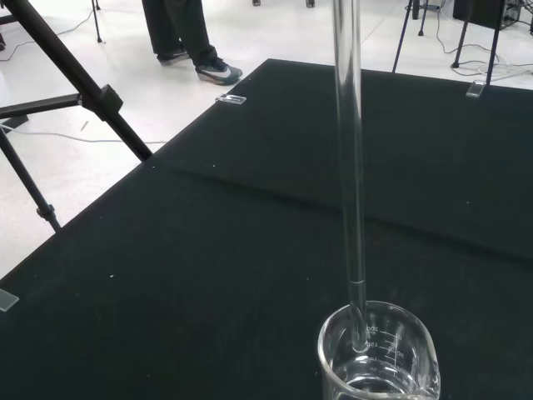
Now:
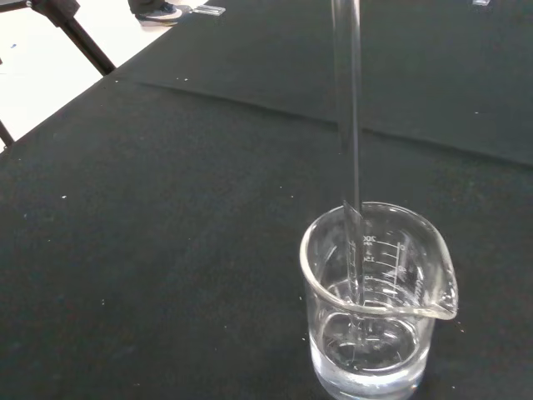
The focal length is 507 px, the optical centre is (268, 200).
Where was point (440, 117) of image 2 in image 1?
[434, 206]
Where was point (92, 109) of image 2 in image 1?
[134, 195]
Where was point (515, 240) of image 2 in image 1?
[497, 322]
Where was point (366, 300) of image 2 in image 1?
[371, 377]
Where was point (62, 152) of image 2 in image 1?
[110, 235]
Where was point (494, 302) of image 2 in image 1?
[479, 378]
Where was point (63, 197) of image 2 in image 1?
[111, 276]
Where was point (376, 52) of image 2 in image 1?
[379, 143]
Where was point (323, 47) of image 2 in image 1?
[332, 138]
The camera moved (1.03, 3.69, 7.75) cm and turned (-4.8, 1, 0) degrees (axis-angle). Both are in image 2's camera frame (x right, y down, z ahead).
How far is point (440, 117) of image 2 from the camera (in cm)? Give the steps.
In image 1: (434, 206)
Lens distortion: small
Corrected for the turn = (434, 206) rotated by (4.8, -1, 0) degrees = (425, 164)
Parallax in y = 164 − 117 = 47 px
Pixels from centre = 164 − 200 = -36 px
Depth = (focal length × move down − pixels from centre × move ahead) ÷ parallax = (507 × 3.69 − (-36) × 7.75) ÷ 47 = (1870.83 − (-279)) ÷ 47 = 2149.83 ÷ 47 = 45.7 cm
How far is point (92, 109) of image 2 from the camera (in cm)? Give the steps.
In image 1: (134, 195)
Lens distortion: small
Corrected for the turn = (134, 195) rotated by (4.8, -1, 0) degrees = (124, 152)
Parallax in y = 152 − 109 = 43 px
Pixels from centre = 152 − 200 = -48 px
Depth = (focal length × move down − pixels from centre × move ahead) ÷ parallax = (507 × 3.69 − (-48) × 7.75) ÷ 43 = (1870.83 − (-372)) ÷ 43 = 2242.83 ÷ 43 = 52.2 cm
